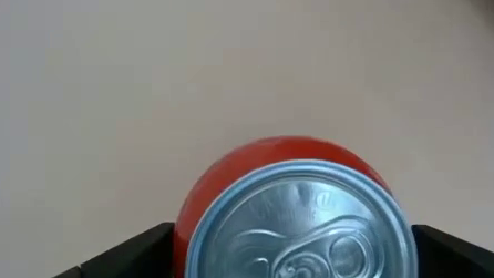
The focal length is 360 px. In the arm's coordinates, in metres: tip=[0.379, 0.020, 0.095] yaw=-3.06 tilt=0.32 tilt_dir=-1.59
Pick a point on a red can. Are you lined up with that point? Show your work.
Red can: at (290, 270)
Going straight down, the gripper lands at: (297, 238)
Gap right in the picture ≈ -0.004 m
Gap up in the picture ≈ -0.004 m
Picture right, in the arm's axes = (cos(yaw), sin(yaw)) = (cos(-3.06), sin(-3.06)) = (-0.997, -0.082)
Picture up, in the arm's axes = (-sin(yaw), cos(yaw)) = (0.082, -0.997)
Move = gap right × picture right + gap up × picture up = -0.004 × (-0.997, -0.082) + (-0.004) × (0.082, -0.997) = (0.004, 0.004) m
New position = tip + move = (0.379, 0.020) + (0.004, 0.004) = (0.383, 0.024) m
Distance to move = √(0.004² + 0.004²) = 0.006 m
Lined up (within 0.02 m)? 0.006 < 0.02, so yes
